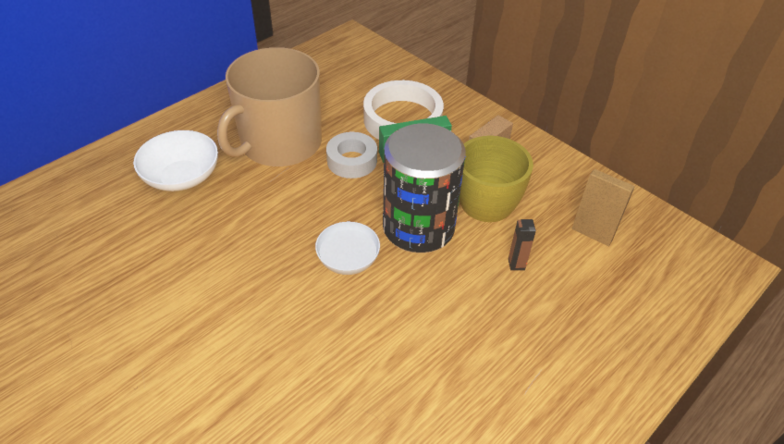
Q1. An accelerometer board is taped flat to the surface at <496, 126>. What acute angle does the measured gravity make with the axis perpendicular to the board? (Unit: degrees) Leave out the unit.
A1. 0

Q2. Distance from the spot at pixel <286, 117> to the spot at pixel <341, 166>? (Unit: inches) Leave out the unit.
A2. 3.2

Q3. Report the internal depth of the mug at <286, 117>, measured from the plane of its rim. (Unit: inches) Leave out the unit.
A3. 3.3

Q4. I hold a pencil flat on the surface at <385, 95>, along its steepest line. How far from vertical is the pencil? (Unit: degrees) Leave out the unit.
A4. 0

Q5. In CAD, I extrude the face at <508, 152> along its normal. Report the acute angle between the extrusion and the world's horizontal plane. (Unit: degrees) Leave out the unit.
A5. 2

